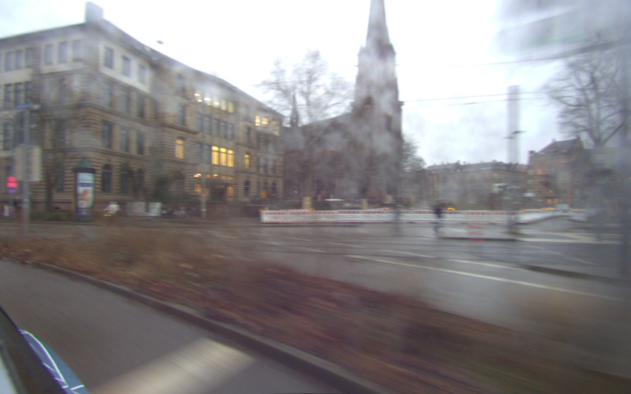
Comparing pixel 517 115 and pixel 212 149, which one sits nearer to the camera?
pixel 517 115

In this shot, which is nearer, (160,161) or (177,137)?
(160,161)

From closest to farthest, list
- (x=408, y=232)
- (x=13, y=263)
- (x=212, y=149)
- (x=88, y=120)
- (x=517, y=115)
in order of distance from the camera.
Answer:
(x=13, y=263), (x=517, y=115), (x=408, y=232), (x=88, y=120), (x=212, y=149)

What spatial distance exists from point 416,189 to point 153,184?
2280 inches

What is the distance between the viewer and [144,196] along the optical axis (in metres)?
37.0

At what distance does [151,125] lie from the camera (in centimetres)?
4167

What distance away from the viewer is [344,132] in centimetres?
4439

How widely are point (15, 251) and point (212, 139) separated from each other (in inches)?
1703

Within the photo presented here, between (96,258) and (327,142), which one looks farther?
(327,142)

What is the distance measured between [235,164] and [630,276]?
5278cm

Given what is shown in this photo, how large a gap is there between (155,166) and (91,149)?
9319mm

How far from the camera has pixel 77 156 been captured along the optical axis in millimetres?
29660

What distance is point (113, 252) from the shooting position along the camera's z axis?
8.23 metres

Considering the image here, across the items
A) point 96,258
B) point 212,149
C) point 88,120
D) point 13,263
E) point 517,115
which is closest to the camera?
point 96,258

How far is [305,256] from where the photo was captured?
2796 cm

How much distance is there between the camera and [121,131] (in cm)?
3808

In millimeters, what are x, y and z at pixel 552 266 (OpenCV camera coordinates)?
(5598, 1584, 7588)

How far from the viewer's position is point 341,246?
1207cm

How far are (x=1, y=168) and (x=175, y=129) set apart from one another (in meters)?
19.2

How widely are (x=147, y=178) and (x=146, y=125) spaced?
21.3 ft

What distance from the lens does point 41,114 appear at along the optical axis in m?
27.9

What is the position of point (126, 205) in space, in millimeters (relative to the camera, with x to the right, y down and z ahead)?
(-20329, 997, 36169)

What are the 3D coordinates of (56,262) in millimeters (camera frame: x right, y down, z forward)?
(-5784, 1477, 7446)
